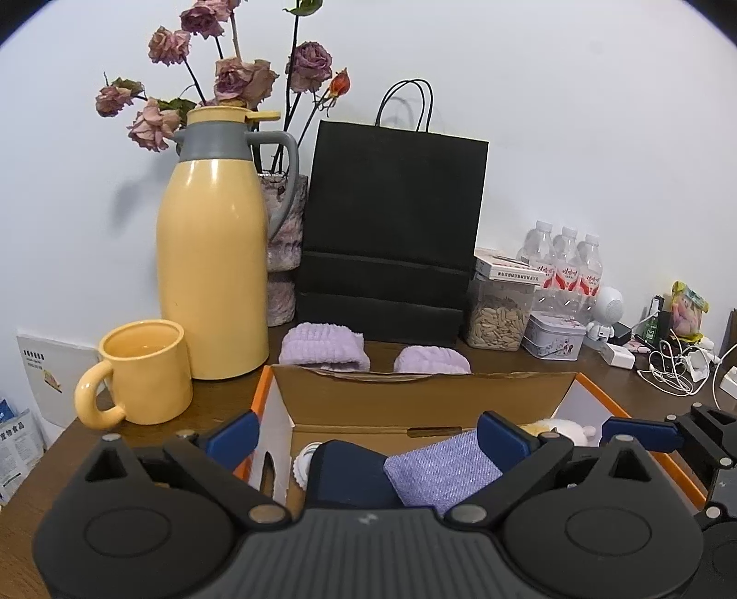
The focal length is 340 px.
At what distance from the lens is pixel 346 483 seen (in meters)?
0.210

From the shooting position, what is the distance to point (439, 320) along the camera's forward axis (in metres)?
0.524

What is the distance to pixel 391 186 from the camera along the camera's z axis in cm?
46.0

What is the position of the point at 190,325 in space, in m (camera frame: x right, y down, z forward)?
(-0.196, -0.008, 0.341)

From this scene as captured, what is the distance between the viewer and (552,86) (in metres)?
0.467

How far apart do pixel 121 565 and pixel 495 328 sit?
0.553 metres

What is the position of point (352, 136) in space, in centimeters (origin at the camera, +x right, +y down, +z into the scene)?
(-2.4, -28.3, 43.6)

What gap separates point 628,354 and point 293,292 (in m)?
0.638

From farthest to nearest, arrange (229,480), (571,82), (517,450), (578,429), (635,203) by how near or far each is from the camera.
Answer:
(635,203) → (571,82) → (578,429) → (517,450) → (229,480)

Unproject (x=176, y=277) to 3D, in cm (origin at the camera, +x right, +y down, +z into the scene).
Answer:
(-20.8, -6.0, 32.4)

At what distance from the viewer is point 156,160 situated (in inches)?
20.27

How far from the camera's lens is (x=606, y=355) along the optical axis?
1.817 ft

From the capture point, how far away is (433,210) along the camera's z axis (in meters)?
0.468

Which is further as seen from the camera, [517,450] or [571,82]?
[571,82]

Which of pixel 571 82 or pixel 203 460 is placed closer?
pixel 203 460

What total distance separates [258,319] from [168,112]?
303 millimetres

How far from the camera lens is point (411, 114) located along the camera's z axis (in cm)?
50.7

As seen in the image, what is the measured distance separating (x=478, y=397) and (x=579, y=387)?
4.85 inches

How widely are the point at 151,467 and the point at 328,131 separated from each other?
0.482 meters

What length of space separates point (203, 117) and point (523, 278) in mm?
467

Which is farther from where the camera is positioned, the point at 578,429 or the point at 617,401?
the point at 617,401

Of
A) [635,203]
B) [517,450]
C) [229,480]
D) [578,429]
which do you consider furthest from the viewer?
[635,203]

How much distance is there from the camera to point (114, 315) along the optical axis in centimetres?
63.4
